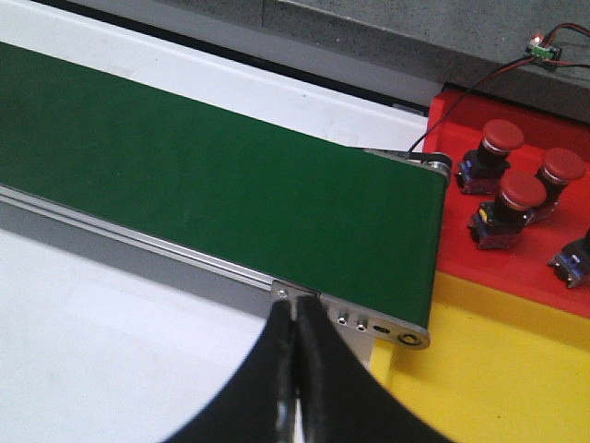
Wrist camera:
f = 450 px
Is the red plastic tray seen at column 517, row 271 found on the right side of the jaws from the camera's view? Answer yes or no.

Yes

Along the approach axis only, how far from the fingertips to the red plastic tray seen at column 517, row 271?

28.2cm

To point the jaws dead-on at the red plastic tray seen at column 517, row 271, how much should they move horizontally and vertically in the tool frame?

Right: 20.4cm, down: 13.1cm

